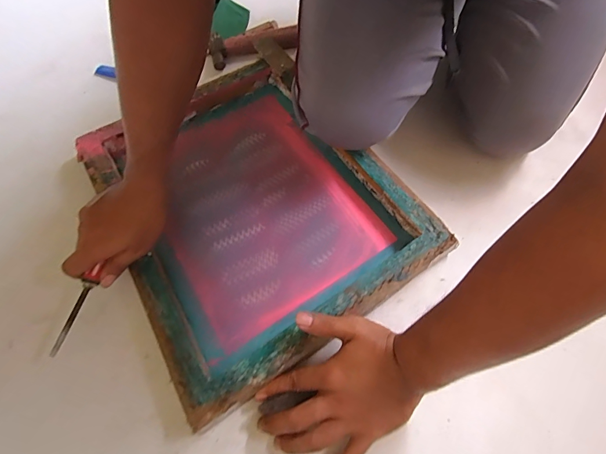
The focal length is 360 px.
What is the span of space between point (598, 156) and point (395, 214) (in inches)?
11.43

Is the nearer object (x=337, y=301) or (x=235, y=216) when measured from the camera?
(x=337, y=301)

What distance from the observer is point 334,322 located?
0.385 metres

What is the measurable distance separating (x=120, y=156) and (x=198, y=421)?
0.411m

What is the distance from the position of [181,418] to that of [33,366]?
187 mm

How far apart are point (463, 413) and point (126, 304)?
40.5 cm

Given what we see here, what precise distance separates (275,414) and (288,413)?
19 mm

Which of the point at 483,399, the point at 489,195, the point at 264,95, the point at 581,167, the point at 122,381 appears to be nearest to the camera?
the point at 581,167

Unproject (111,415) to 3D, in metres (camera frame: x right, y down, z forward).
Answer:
(-0.204, 0.201, 0.424)

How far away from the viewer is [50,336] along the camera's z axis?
458 mm

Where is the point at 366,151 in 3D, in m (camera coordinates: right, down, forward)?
(0.092, -0.110, 0.515)

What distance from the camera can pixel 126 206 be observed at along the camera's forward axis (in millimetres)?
421

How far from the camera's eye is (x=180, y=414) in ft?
1.362

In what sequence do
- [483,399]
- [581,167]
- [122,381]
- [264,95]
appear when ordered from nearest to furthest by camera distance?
[581,167], [483,399], [122,381], [264,95]

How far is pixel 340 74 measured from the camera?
42.0 centimetres

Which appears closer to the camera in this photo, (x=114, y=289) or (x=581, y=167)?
(x=581, y=167)

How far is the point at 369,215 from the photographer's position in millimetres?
510

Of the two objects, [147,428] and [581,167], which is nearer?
[581,167]

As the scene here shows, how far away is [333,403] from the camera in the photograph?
36.8 cm

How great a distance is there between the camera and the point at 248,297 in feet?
1.539

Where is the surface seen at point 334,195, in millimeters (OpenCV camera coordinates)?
(47, -47, 526)

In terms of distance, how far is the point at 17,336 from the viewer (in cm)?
46.4

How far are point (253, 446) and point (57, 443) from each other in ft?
0.670
